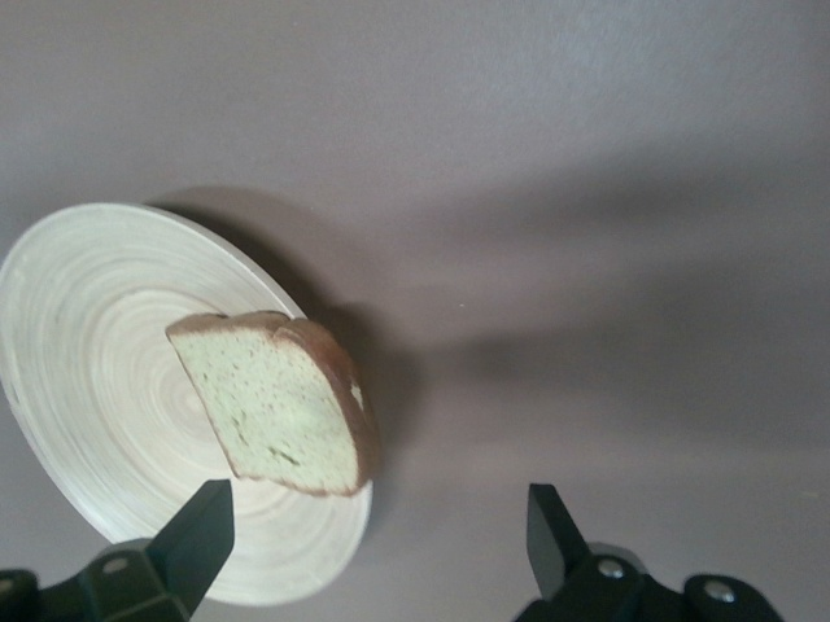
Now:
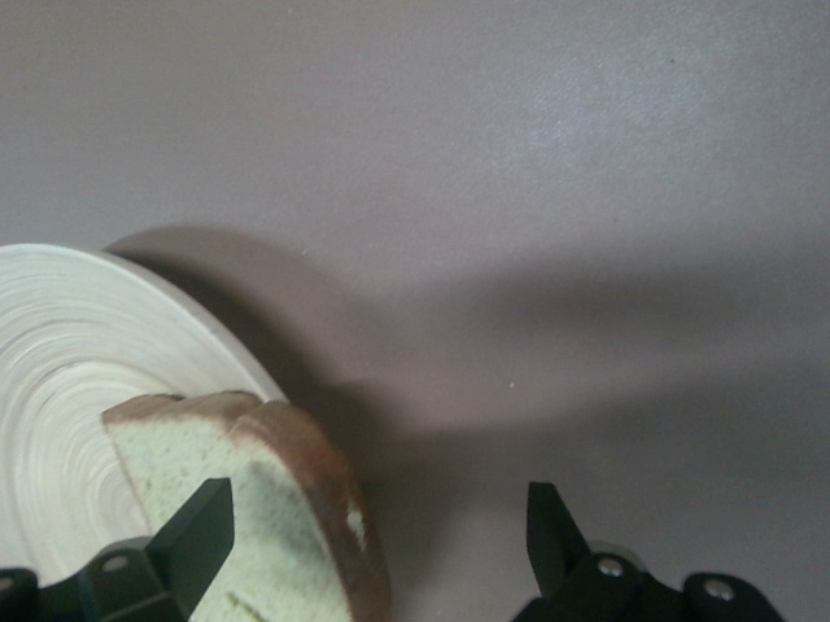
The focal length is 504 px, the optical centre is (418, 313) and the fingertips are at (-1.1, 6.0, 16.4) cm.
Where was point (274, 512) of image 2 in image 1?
[303, 388]
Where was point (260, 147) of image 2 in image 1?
[274, 123]
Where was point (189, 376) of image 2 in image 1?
[231, 300]
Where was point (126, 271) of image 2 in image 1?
[181, 224]
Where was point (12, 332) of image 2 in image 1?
[86, 267]
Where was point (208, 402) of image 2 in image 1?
[251, 318]
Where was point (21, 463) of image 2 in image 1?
[96, 365]
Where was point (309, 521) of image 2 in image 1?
[327, 392]
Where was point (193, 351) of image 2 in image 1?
[235, 282]
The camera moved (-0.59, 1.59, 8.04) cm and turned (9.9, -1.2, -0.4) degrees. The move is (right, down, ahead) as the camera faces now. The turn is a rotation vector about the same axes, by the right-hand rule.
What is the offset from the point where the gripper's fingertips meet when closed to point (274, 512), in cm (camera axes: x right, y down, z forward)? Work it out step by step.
Match in image 1: (303, 388)
Lens distortion: small
Without the rotation = (303, 388) rotated by (-9.9, 1.2, 0.4) degrees = (309, 479)
Parallax in x = 309 − 274 = 35 px
Pixels from centre = 309 − 418 = -109 px
Depth = (focal length × move right − pixels from centre × move ahead) ÷ parallax = (504 × (-0.59) − (-109) × 8.04) ÷ 35 = (-297.36 − (-876.36)) ÷ 35 = 579 ÷ 35 = 16.5 cm
Right of the camera = (x − centre x) × depth ÷ focal length = (274 − 418) × 16.5 ÷ 504 = -4.7 cm
Down from the camera = (y − centre y) × depth ÷ focal length = (512 − 313) × 16.5 ÷ 504 = 6.5 cm
From the fingertips = (right, down, depth) − fingertips = (-4.7, 6.5, 16.5) − (-1.1, 6.0, 16.4) = (-3.6, 0.5, 0.1) cm
If I closed now, would that point be between the fingertips? maybe
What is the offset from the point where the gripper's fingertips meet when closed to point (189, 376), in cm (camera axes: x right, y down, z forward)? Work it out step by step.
Match in image 1: (231, 300)
Lens distortion: small
Without the rotation = (231, 300) rotated by (-9.9, 1.2, 0.4) degrees = (241, 386)
Parallax in x = 241 − 189 = 52 px
Pixels from centre = 241 − 418 = -177 px
Depth = (focal length × move right − pixels from centre × move ahead) ÷ parallax = (504 × (-0.59) − (-177) × 8.04) ÷ 52 = (-297.36 − (-1423.08)) ÷ 52 = 1125.72 ÷ 52 = 21.6 cm
Right of the camera = (x − centre x) × depth ÷ focal length = (189 − 418) × 21.6 ÷ 504 = -9.8 cm
Down from the camera = (y − centre y) × depth ÷ focal length = (376 − 313) × 21.6 ÷ 504 = 2.7 cm
From the fingertips = (right, down, depth) − fingertips = (-9.8, 2.7, 21.6) − (-1.1, 6.0, 16.4) = (-8.7, -3.3, 5.2) cm
If I closed now, would that point be between the fingertips? no
